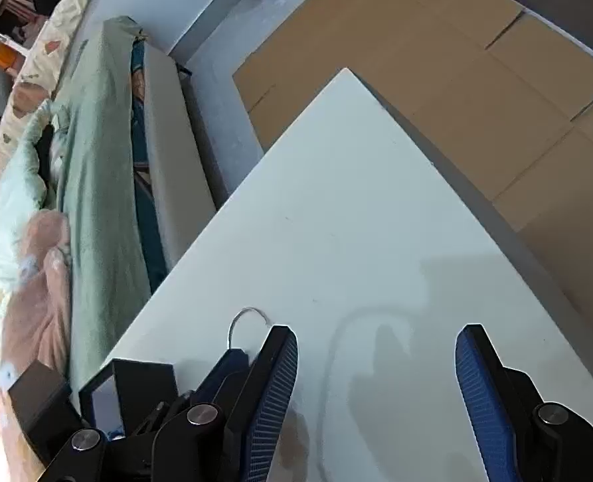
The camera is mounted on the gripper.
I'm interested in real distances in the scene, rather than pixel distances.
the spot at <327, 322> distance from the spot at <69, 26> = 1673 millimetres
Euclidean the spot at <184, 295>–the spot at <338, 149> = 187 millimetres
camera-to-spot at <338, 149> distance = 259 millimetres
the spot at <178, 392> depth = 329 millimetres
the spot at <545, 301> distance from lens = 164 millimetres
